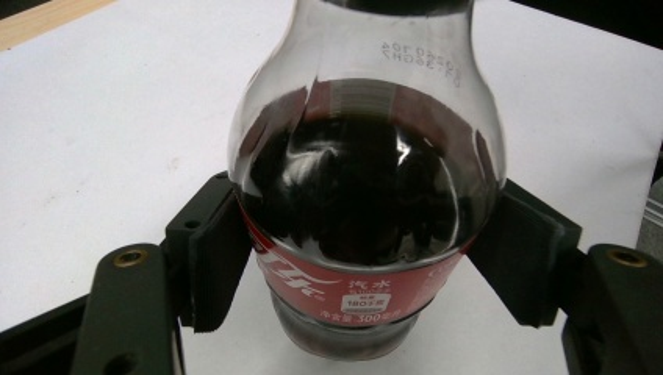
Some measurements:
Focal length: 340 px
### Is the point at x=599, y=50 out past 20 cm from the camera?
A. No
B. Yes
B

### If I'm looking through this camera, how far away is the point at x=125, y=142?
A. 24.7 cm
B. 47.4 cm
A

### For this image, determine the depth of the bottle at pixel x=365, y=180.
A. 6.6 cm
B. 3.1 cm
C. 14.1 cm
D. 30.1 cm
A

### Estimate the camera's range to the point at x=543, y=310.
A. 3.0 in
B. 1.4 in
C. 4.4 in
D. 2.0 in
A

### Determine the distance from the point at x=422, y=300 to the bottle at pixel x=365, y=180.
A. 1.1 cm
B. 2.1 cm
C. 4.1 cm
C

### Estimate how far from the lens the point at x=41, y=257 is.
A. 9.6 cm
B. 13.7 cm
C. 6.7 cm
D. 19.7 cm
D

